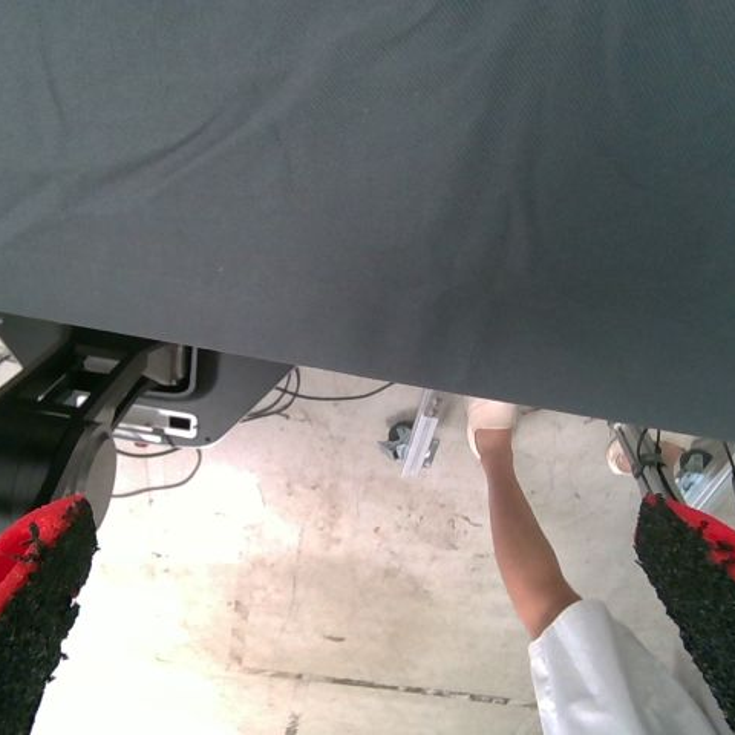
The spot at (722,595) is 16.3 centimeters above the table.
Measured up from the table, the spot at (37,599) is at 16.8 centimeters.
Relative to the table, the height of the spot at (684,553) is 15.5 centimeters.
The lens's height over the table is 21.0 centimeters.
